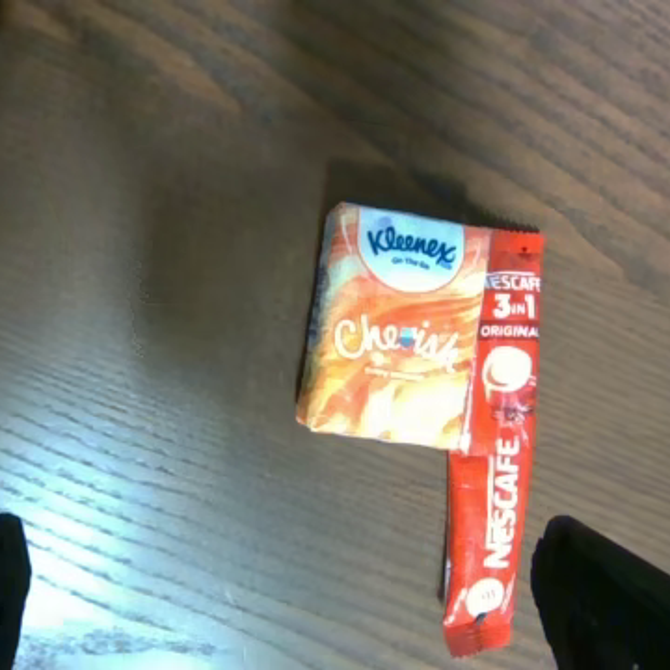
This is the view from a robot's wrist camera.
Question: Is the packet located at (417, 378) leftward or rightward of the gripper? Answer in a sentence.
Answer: The packet located at (417, 378) lies to the gripper's right.

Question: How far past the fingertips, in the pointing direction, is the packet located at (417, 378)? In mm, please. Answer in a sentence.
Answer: Measured along the approach axis, the fingertips are short of the packet located at (417, 378) by 97 mm.

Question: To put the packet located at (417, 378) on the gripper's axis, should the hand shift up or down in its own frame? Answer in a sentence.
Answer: For pointing at the packet located at (417, 378), the required vertical shift in the gripper's frame is down.

